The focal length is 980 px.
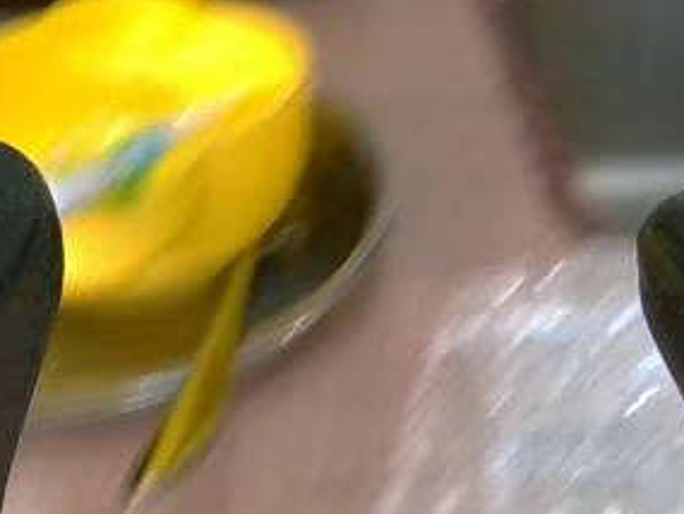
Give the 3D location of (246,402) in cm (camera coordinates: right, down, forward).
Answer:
(-2.4, 3.5, 24.0)

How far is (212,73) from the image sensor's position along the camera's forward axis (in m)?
0.305

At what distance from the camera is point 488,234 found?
0.297 metres

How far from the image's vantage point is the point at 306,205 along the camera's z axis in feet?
0.934

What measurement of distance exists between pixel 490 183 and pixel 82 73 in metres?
0.138

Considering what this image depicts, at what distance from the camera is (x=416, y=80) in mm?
384

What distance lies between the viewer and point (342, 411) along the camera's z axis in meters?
0.236

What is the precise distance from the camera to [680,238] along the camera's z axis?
103 mm

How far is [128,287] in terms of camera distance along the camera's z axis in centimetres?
22.9

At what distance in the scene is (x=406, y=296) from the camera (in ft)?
0.892

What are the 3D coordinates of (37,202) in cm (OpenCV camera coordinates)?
(-3.0, -0.5, 9.3)

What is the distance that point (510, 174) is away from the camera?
0.327 meters

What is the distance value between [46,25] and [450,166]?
0.462 ft

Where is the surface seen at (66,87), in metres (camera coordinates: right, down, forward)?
(-0.089, -0.055, 0.307)
